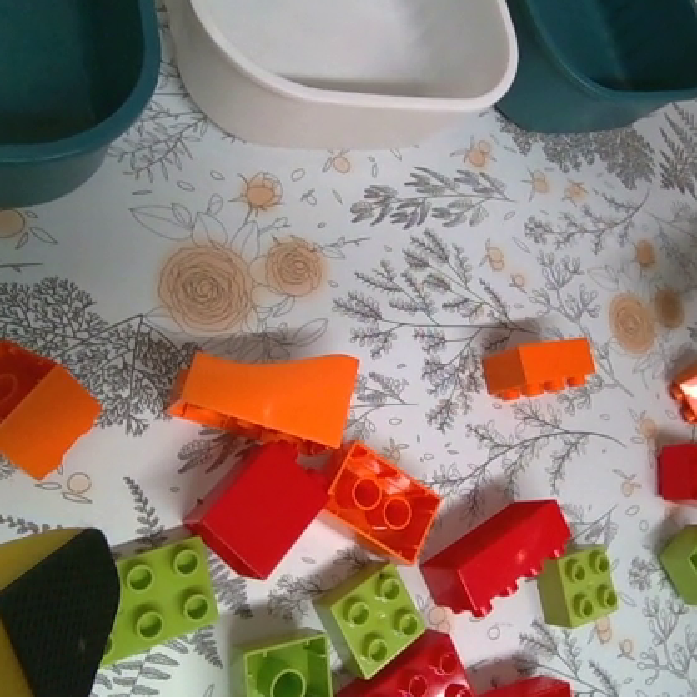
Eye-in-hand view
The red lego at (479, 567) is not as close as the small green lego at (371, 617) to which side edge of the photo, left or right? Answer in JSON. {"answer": "left"}
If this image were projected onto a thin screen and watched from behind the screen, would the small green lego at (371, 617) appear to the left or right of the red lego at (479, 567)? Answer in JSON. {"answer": "right"}
